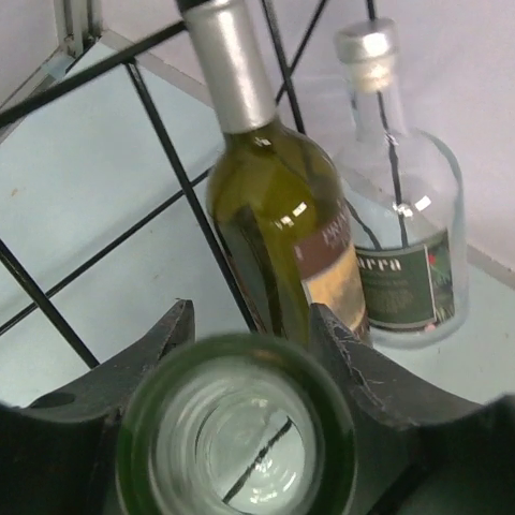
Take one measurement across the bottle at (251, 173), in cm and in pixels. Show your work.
Physical size ≈ 6.4 cm
Edges: (208, 182), (329, 159)
Apparent size = sqrt((329 - 208)^2 + (182 - 159)^2) = 123 px
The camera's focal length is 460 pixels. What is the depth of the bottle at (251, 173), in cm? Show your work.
Distance from the camera = focal length * physical size / apparent size = 460 * 6.4 / 123 = 23.9 cm
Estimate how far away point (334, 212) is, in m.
0.24
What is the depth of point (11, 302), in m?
0.34
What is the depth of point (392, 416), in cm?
6.1
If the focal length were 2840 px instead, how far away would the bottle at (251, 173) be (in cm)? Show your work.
Distance from the camera = focal length * physical size / apparent size = 2840 * 6.4 / 123 = 147.8 cm
